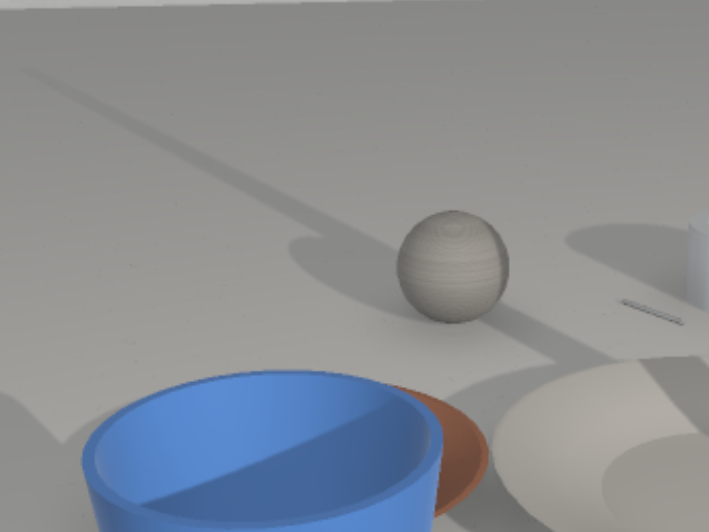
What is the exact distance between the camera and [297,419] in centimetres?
31.2

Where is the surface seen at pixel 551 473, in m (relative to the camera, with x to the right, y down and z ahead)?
(0.081, 0.086, 0.455)

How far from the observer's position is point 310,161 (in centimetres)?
112.1

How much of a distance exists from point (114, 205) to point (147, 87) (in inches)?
27.61

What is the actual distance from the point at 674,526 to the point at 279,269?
0.41 meters

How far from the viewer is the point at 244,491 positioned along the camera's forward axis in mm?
314

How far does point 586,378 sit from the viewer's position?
20.66 inches

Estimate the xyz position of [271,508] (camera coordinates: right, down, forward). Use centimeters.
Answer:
(-2.4, 6.9, 31.6)

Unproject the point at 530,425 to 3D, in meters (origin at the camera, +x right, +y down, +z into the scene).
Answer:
(0.077, 0.070, 0.483)

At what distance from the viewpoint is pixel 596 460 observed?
47.8 cm

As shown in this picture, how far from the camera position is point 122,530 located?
244mm

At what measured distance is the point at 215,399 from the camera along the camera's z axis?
0.31 metres

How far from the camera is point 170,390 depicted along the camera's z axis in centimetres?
30.1

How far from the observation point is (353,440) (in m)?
0.31
